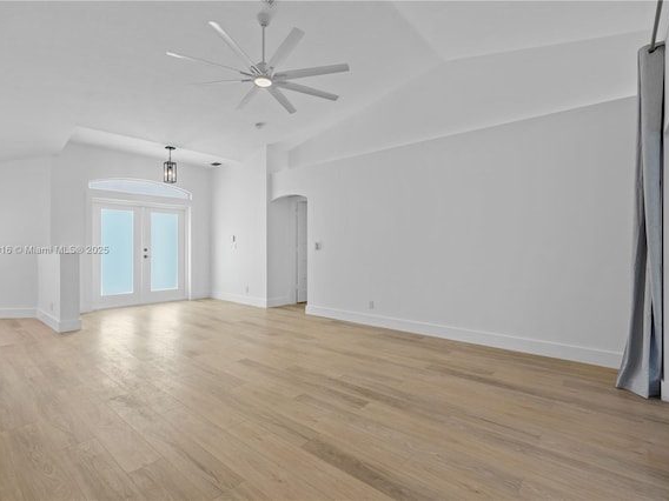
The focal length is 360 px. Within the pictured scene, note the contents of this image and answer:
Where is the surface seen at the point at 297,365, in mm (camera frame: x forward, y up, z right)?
(3723, -1190, -385)

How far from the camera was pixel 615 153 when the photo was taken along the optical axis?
3.57 meters

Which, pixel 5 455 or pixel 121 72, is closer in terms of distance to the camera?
pixel 5 455

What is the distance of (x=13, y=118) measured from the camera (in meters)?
4.43

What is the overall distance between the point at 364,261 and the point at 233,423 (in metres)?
3.54

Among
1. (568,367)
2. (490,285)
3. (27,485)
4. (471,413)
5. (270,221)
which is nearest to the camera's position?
(27,485)

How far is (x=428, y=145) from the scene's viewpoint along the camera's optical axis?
4.94 metres

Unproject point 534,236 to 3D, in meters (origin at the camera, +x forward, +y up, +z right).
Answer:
(4.08, 0.15, 2.27)

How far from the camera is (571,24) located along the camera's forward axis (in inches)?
139

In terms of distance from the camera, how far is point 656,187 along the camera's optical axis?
289cm

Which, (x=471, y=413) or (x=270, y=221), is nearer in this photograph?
(x=471, y=413)

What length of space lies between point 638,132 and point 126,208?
8.02m

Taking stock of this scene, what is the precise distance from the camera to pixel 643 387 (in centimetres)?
292

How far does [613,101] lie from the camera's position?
11.8ft

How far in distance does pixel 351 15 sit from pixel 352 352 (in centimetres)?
354

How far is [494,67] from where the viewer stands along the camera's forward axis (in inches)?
173

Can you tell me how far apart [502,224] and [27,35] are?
5.01 meters

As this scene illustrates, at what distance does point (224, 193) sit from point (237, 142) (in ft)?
6.20

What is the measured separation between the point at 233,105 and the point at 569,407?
5.05 metres

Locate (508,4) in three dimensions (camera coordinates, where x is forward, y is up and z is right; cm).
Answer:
(333, 229, 161)

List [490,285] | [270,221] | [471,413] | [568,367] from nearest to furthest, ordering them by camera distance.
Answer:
[471,413]
[568,367]
[490,285]
[270,221]

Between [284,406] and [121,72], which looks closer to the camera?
[284,406]

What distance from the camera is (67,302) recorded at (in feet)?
16.9
